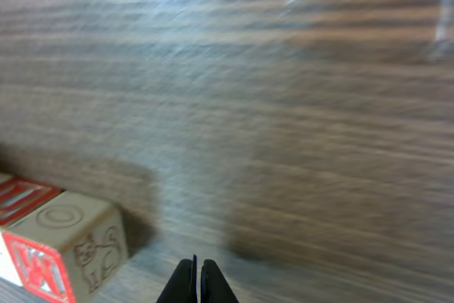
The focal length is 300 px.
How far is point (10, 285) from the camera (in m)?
0.206
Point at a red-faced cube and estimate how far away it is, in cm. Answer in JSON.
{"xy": [65, 242], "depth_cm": 9.9}
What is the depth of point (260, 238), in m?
0.094
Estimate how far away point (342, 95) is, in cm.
6.8
